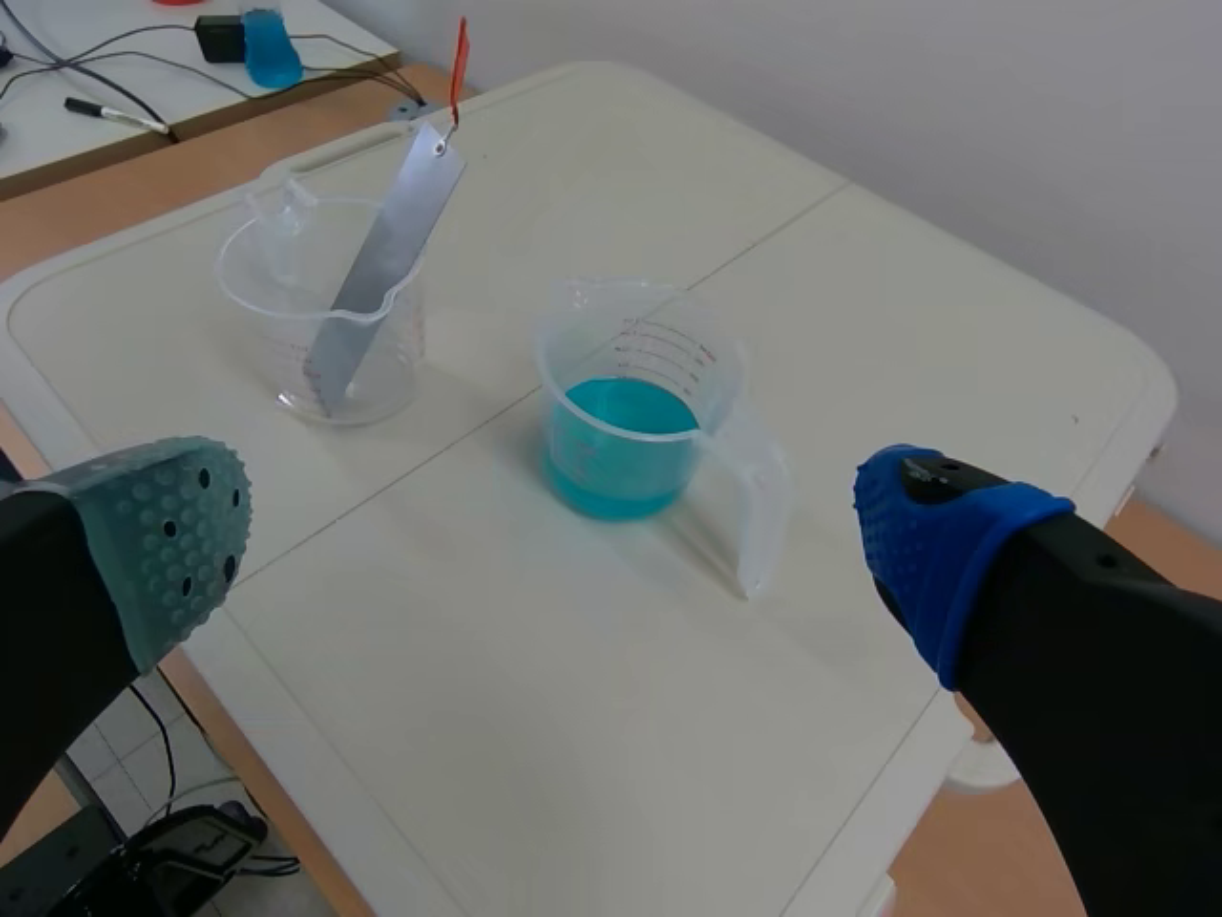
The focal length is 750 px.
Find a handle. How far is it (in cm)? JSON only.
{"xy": [745, 447], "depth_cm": 31.9}
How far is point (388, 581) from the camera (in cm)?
34.3
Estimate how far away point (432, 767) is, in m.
0.296
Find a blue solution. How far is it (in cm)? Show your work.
Pixel: (273, 65)
Opposite edges: (244, 59), (288, 40)
Apparent span = sqrt((288 - 244)**2 + (59 - 40)**2) = 48 px
Physical span ~ 6.1 cm
Depth = focal length * physical span / apparent span = 750 * 6.1 / 48 = 95.3 cm
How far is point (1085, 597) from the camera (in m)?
0.075
